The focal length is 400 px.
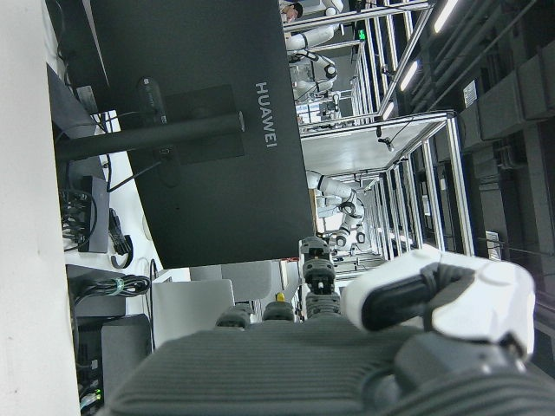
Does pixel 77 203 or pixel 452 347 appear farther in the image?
pixel 77 203

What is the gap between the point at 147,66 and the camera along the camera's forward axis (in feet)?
2.235

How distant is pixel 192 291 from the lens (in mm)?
896

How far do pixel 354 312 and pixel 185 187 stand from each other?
66.2cm

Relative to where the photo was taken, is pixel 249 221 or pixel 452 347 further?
pixel 249 221

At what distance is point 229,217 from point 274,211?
0.283 ft

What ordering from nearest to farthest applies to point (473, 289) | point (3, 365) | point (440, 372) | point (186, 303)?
point (440, 372), point (473, 289), point (3, 365), point (186, 303)

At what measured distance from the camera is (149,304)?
0.874 metres

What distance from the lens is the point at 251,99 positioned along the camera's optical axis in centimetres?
65.9

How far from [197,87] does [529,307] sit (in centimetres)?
65.3

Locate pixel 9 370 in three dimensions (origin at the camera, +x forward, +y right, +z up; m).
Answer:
(0.426, -0.288, -0.171)

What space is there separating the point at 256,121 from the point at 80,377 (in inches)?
19.68

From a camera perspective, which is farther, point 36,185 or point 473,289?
point 36,185

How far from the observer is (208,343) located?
0.097 meters

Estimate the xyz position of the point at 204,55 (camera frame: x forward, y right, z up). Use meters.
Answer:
(0.657, -0.122, 0.254)

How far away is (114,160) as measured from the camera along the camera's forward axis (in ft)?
2.786

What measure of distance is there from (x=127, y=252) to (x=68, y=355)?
0.321 metres

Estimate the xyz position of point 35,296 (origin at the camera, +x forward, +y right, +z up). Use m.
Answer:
(0.485, -0.293, -0.104)

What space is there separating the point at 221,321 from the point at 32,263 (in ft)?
1.397

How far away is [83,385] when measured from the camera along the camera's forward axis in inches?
25.43

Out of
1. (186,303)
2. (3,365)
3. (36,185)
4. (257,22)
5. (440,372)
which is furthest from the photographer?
(186,303)

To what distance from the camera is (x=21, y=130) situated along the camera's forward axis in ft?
1.636

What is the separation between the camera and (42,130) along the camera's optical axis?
53.6 cm
